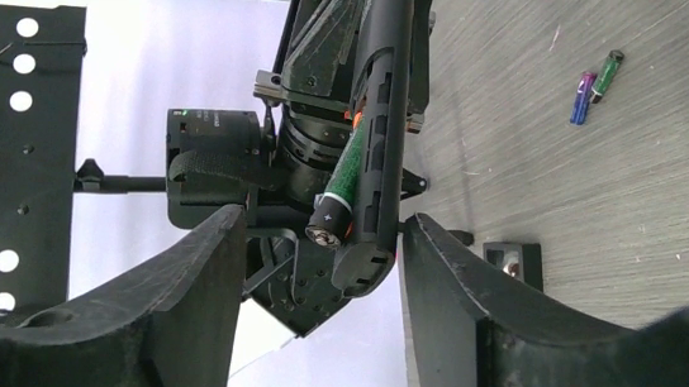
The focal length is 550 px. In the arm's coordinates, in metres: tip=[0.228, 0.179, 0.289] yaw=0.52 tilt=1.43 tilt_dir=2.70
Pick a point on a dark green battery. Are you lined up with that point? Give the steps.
Dark green battery: at (343, 176)
Going straight down, the gripper lands at: (323, 225)
Offset right in the picture ≈ 0.006 m
Offset up in the picture ≈ 0.013 m
Picture right, in the arm's axes = (cos(yaw), sin(yaw)) = (cos(0.52), sin(0.52)) = (0.868, 0.497)
Picture up, in the arm's axes = (-sin(yaw), cos(yaw)) = (-0.497, 0.868)
Move = offset right × picture right + offset up × picture up = 0.006 × (0.868, 0.497) + 0.013 × (-0.497, 0.868) = (-0.001, 0.014) m
Goal = tip + move = (0.228, 0.179) + (-0.001, 0.014) = (0.227, 0.193) m
Length of the move = √((-0.001)² + 0.014²) = 0.014 m
Lined up (within 0.02 m)? 0.014 < 0.02, so yes
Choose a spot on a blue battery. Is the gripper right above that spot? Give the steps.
Blue battery: at (580, 99)
Going straight down, the gripper lands at: (323, 225)
Offset right in the picture ≈ -0.232 m, ignoring height (the point only appears right of the landing spot because of the viewpoint)
Offset up in the picture ≈ 0.088 m
Picture right, in the arm's axes = (cos(yaw), sin(yaw)) = (cos(0.52), sin(0.52)) = (0.868, 0.497)
Picture up, in the arm's axes = (-sin(yaw), cos(yaw)) = (-0.497, 0.868)
Move = offset right × picture right + offset up × picture up = -0.232 × (0.868, 0.497) + 0.088 × (-0.497, 0.868) = (-0.245, -0.039) m
Goal = tip + move = (0.228, 0.179) + (-0.245, -0.039) = (-0.017, 0.140) m
Length of the move = √((-0.245)² + (-0.039)²) = 0.248 m
Lined up (within 0.02 m)? 0.248 ≥ 0.02, so no
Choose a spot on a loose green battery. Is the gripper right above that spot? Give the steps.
Loose green battery: at (608, 73)
Going straight down, the gripper lands at: (323, 225)
Offset right in the picture ≈ -0.203 m, ignoring height (the point only appears right of the landing spot because of the viewpoint)
Offset up in the picture ≈ 0.102 m
Picture right, in the arm's axes = (cos(yaw), sin(yaw)) = (cos(0.52), sin(0.52)) = (0.868, 0.497)
Picture up, in the arm's axes = (-sin(yaw), cos(yaw)) = (-0.497, 0.868)
Move = offset right × picture right + offset up × picture up = -0.203 × (0.868, 0.497) + 0.102 × (-0.497, 0.868) = (-0.227, -0.012) m
Goal = tip + move = (0.228, 0.179) + (-0.227, -0.012) = (0.001, 0.167) m
Length of the move = √((-0.227)² + (-0.012)²) = 0.227 m
Lined up (within 0.02 m)? 0.227 ≥ 0.02, so no
